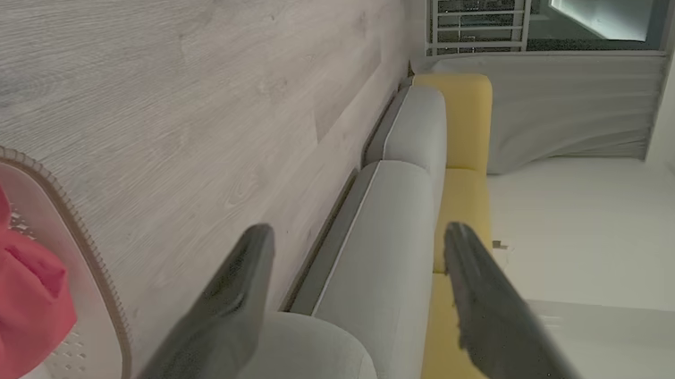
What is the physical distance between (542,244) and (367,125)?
4.969 feet

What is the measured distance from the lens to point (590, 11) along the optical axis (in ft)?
11.567

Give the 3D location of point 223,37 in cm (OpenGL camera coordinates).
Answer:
(-22.8, 30.4, -88.2)

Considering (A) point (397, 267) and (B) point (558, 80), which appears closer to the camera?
(A) point (397, 267)

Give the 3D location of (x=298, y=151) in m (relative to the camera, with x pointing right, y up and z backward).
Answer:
(-0.117, 0.115, -1.307)

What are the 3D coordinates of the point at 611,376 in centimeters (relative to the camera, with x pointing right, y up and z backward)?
(151.6, -104.1, -229.3)

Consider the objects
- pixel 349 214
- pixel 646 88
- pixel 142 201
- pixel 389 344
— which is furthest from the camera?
pixel 646 88

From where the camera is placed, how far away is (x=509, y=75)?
11.763 ft

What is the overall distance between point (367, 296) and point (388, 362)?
19.8 centimetres

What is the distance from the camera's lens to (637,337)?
2.368 meters

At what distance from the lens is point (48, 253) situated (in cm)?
37.4

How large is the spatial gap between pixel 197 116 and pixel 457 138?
2528mm

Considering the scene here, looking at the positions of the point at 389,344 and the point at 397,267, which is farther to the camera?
the point at 397,267

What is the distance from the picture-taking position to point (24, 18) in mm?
490

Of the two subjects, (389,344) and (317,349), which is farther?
(389,344)

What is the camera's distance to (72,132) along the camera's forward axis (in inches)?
22.09

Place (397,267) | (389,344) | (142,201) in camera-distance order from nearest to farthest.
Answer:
1. (142,201)
2. (389,344)
3. (397,267)

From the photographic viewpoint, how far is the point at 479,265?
0.094 meters

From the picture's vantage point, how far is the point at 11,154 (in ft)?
1.096

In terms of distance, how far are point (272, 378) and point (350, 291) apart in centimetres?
54.9

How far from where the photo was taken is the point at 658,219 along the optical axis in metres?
2.943

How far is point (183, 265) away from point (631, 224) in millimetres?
3158

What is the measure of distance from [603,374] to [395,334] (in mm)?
1896
